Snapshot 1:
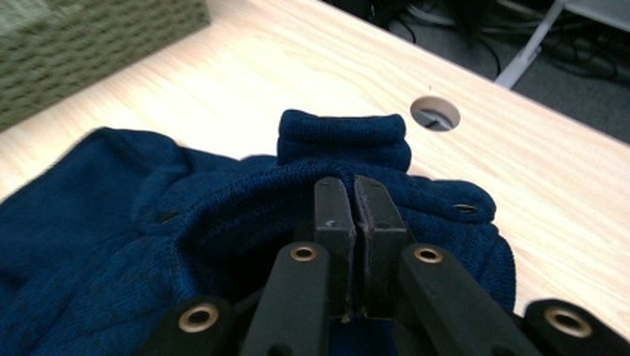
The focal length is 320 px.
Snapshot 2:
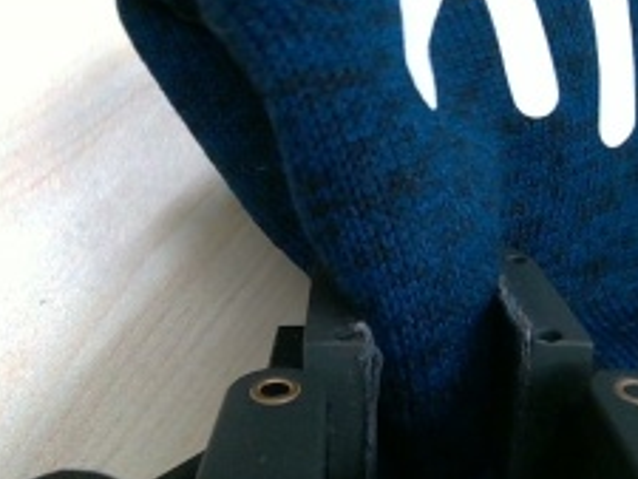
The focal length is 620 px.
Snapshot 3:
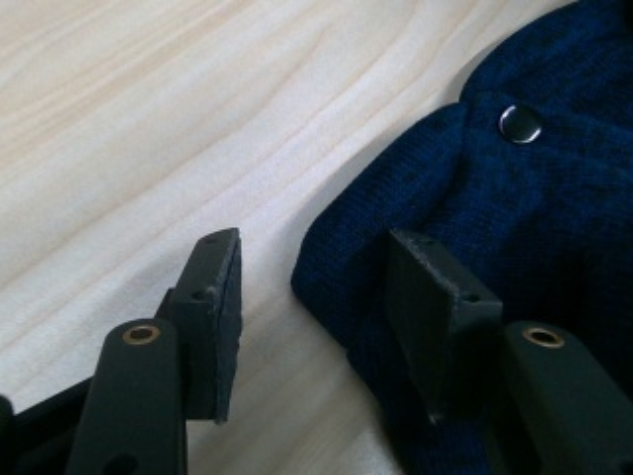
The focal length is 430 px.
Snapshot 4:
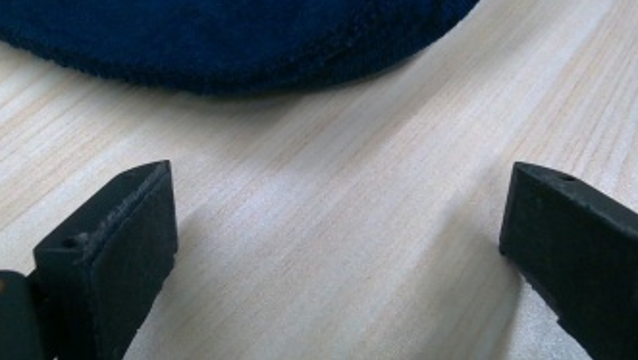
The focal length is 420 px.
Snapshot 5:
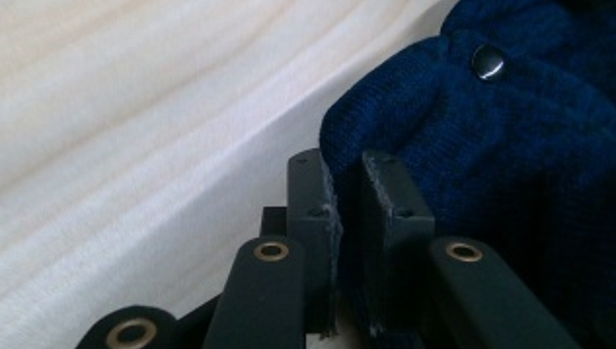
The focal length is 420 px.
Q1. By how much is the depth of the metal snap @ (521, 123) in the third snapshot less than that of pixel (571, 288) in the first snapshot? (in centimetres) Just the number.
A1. 12

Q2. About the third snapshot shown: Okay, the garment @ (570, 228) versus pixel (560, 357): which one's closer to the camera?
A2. pixel (560, 357)

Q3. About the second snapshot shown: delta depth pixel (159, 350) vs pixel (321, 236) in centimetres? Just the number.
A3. 5

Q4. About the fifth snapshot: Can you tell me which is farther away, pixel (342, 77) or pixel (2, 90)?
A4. pixel (342, 77)

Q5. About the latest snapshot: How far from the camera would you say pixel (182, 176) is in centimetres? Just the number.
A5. 13

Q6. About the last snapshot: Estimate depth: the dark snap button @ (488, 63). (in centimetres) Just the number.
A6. 12

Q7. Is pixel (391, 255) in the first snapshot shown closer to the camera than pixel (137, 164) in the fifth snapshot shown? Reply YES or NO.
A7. YES

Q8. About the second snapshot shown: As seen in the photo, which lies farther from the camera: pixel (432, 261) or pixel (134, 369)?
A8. pixel (134, 369)

